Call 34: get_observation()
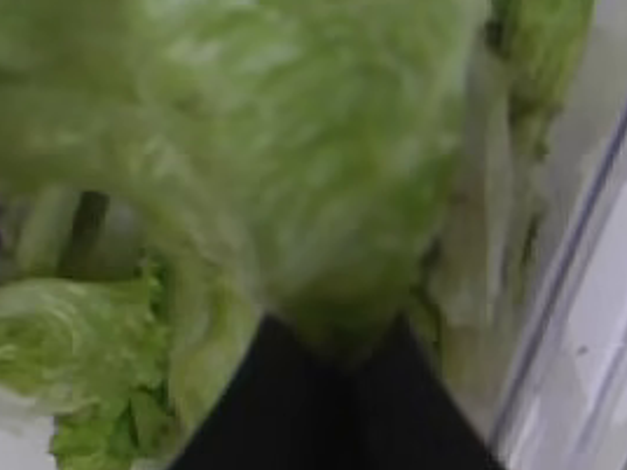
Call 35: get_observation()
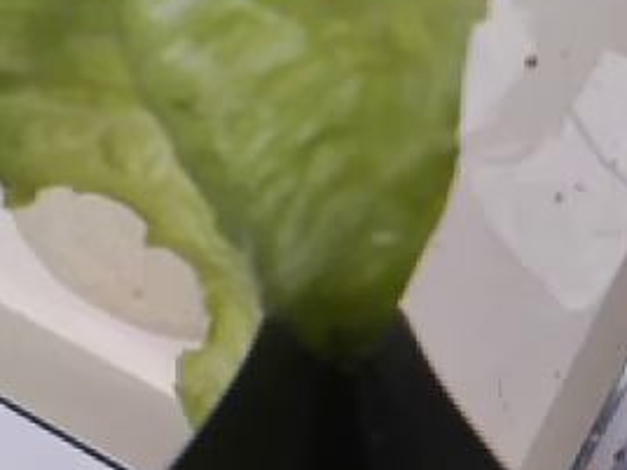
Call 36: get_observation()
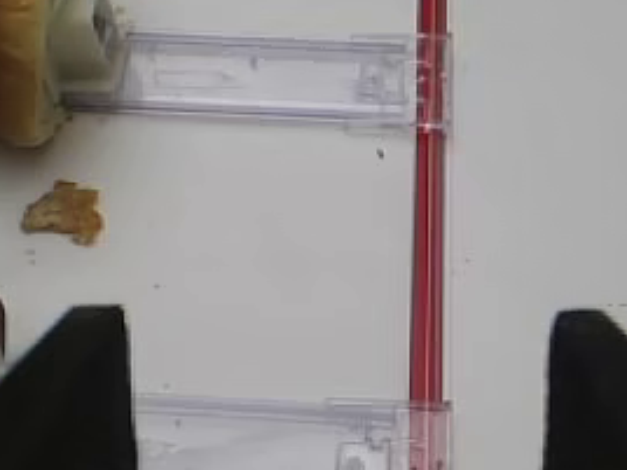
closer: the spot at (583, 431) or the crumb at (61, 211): spot at (583, 431)
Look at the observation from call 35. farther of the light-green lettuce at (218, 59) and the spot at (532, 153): spot at (532, 153)
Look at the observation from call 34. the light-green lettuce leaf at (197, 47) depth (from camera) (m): 0.106
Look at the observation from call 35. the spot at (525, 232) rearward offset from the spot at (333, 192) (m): 0.170
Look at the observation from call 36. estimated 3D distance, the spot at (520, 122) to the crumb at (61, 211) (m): 0.157
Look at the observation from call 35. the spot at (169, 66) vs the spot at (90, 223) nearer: spot at (169, 66)
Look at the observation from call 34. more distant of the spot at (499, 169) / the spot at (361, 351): spot at (499, 169)
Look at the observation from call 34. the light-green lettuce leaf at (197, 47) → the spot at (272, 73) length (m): 0.008
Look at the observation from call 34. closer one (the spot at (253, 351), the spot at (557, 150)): spot at (253, 351)
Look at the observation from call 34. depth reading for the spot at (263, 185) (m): 0.108
